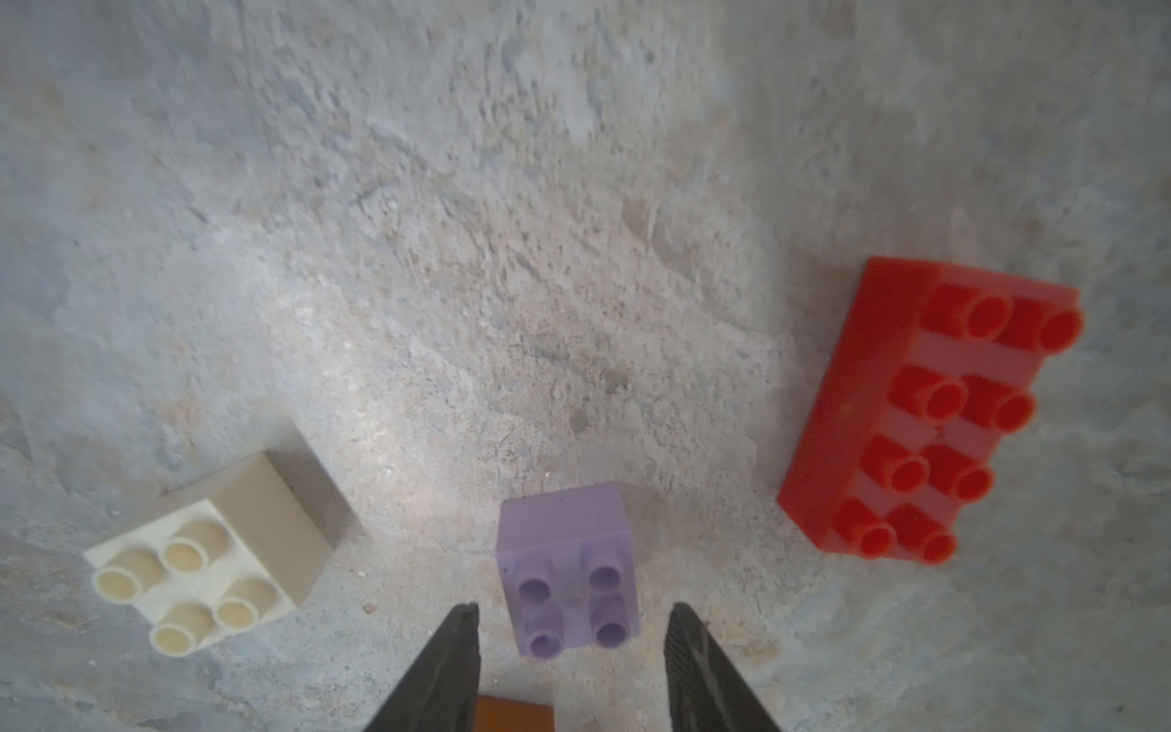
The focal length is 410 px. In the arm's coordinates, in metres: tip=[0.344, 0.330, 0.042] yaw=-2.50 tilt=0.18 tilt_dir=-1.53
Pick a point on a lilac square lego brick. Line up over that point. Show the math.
Lilac square lego brick: pixel (565, 571)
Going straight down, the gripper lands at: (569, 613)
Gap right in the picture ≈ -0.001 m
Gap up in the picture ≈ 0.011 m
Picture right, in the arm's axes = (cos(yaw), sin(yaw)) = (cos(-2.50), sin(-2.50)) = (-0.801, -0.598)
Picture up, in the arm's axes = (-sin(yaw), cos(yaw)) = (0.598, -0.801)
Move = gap right × picture right + gap up × picture up = -0.001 × (-0.801, -0.598) + 0.011 × (0.598, -0.801) = (0.007, -0.008) m
Target = tip + move = (0.344, 0.330) + (0.007, -0.008) = (0.351, 0.322) m
Length of the move = √(0.007² + (-0.008)²) = 0.011 m
Lined up before moving (within 0.02 m)? 0.011 < 0.02, so yes
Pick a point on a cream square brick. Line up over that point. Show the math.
Cream square brick: pixel (208, 558)
Going straight down, the gripper lands at: (569, 613)
Gap right in the picture ≈ -0.076 m
Gap up in the picture ≈ 0.019 m
Picture right, in the arm's axes = (cos(yaw), sin(yaw)) = (cos(-2.50), sin(-2.50)) = (-0.801, -0.598)
Picture up, in the arm's axes = (-sin(yaw), cos(yaw)) = (0.598, -0.801)
Move = gap right × picture right + gap up × picture up = -0.076 × (-0.801, -0.598) + 0.019 × (0.598, -0.801) = (0.072, 0.030) m
Target = tip + move = (0.344, 0.330) + (0.072, 0.030) = (0.416, 0.360) m
Length of the move = √(0.072² + 0.030²) = 0.078 m
Lined up before moving (within 0.02 m)? 0.078 ≥ 0.02, so no
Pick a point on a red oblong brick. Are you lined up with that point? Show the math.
Red oblong brick: pixel (924, 412)
Going straight down, the gripper lands at: (569, 613)
Gap right in the picture ≈ 0.074 m
Gap up in the picture ≈ 0.047 m
Picture right, in the arm's axes = (cos(yaw), sin(yaw)) = (cos(-2.50), sin(-2.50)) = (-0.801, -0.598)
Picture up, in the arm's axes = (-sin(yaw), cos(yaw)) = (0.598, -0.801)
Move = gap right × picture right + gap up × picture up = 0.074 × (-0.801, -0.598) + 0.047 × (0.598, -0.801) = (-0.031, -0.082) m
Target = tip + move = (0.344, 0.330) + (-0.031, -0.082) = (0.313, 0.248) m
Length of the move = √((-0.031)² + (-0.082)²) = 0.088 m
Lined up (within 0.02 m)? 0.088 ≥ 0.02, so no
